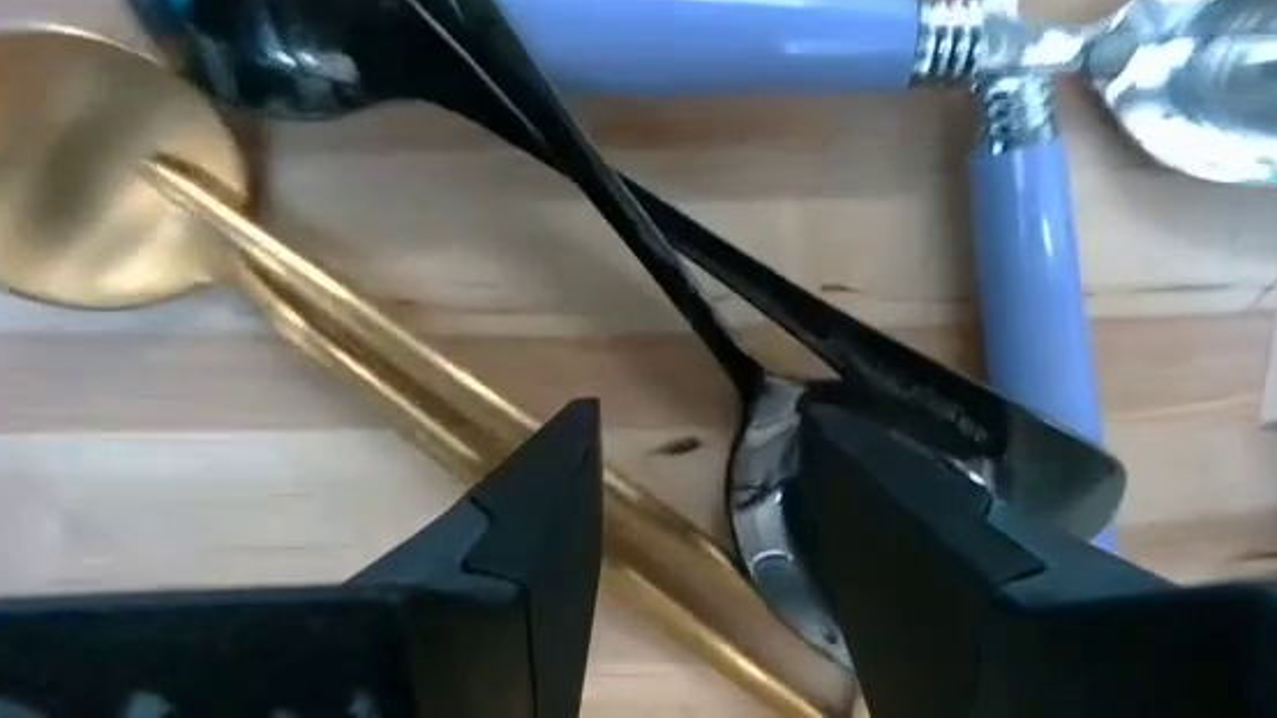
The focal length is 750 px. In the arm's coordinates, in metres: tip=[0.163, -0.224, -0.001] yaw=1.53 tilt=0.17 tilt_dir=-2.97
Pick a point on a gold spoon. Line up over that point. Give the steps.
Gold spoon: at (75, 178)
Spot straight below the gripper: (719, 405)
Offset right in the picture ≈ -0.091 m
Offset up in the picture ≈ 0.036 m
Picture right, in the arm's axes = (cos(yaw), sin(yaw)) = (cos(1.53), sin(1.53)) = (0.041, 0.999)
Picture up, in the arm's axes = (-sin(yaw), cos(yaw)) = (-0.999, 0.041)
Move = offset right * picture right + offset up * picture up = -0.091 * (0.041, 0.999) + 0.036 * (-0.999, 0.041) = (-0.040, -0.089) m
Goal = tip + move = (0.163, -0.224) + (-0.040, -0.089) = (0.123, -0.313) m
Distance to move = sqrt((-0.040)^2 + (-0.089)^2) = 0.098 m
Lined up before moving (within 0.02 m)? 0.098 >= 0.02, so no
